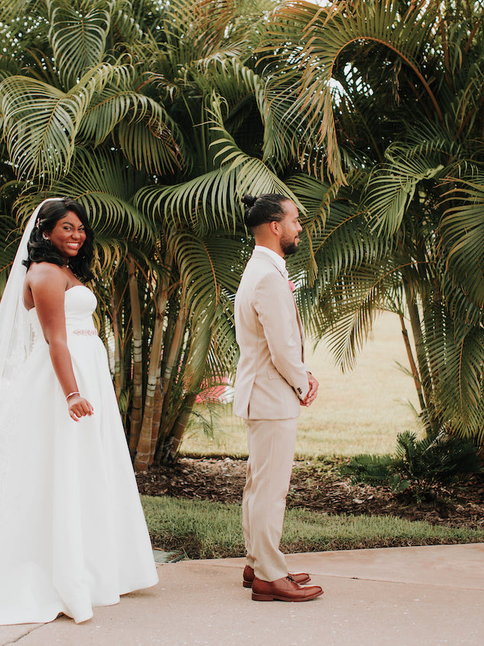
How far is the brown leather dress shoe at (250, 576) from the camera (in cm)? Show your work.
Opposite edges: (242, 573), (308, 582)
Actual size across the view ≈ 31.9 cm
Apparent size = √((308 − 242)² + (582 − 573)²) = 67 px
Focal length ≈ 800 px
Depth = focal length × actual size ÷ apparent size = 800 × 31.9 ÷ 67 = 380.9 cm
